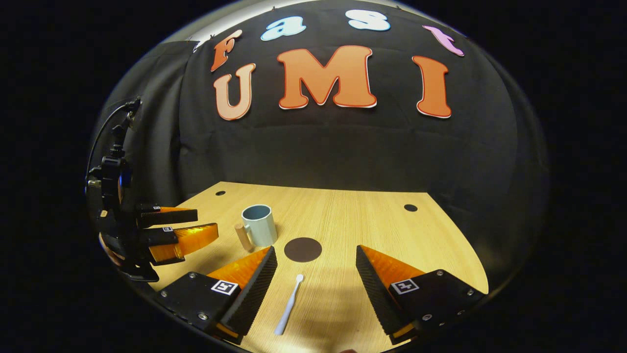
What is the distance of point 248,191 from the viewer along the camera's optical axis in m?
0.64

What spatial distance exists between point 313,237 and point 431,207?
1.406 ft

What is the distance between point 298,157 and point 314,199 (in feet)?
0.69

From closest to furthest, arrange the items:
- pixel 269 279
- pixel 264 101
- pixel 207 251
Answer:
pixel 269 279, pixel 207 251, pixel 264 101

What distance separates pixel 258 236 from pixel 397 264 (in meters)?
0.29

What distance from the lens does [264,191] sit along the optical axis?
0.64m

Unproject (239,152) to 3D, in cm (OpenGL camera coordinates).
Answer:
(-38.6, 17.0, -71.2)

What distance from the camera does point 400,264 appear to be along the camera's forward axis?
9.4 centimetres

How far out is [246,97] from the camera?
0.56 meters

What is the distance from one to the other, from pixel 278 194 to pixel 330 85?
512mm

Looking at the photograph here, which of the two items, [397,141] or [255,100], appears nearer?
[397,141]

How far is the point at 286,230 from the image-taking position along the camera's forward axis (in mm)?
390

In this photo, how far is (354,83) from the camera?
16.75 inches

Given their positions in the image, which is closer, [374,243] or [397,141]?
[374,243]

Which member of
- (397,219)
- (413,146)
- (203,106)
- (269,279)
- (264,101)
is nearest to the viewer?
(269,279)

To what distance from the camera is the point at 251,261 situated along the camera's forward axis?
0.11m

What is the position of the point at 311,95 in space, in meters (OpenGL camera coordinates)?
(-0.017, 0.356, -0.493)

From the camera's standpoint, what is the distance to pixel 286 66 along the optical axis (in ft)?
1.46

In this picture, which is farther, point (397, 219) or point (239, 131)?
point (239, 131)

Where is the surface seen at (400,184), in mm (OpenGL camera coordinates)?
(343, -10, -570)

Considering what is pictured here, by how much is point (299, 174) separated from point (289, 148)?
0.437ft

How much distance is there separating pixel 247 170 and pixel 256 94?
432mm

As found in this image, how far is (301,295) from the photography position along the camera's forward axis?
201 millimetres
